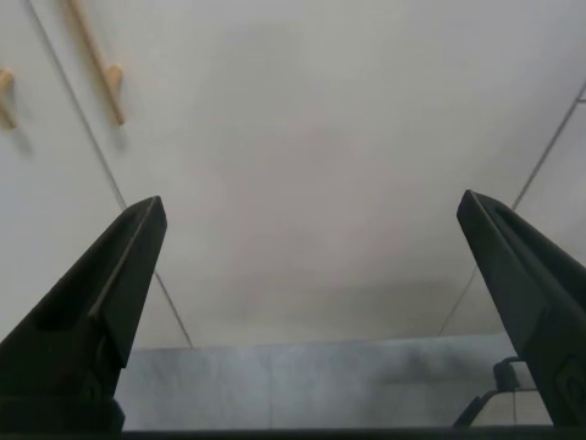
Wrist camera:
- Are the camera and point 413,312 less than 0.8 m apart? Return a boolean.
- true
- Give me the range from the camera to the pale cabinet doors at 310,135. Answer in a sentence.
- I'd say 0.328 m.
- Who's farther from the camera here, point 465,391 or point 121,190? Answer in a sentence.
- I'd go with point 465,391.
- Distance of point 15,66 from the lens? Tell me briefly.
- Approximately 0.268 m.
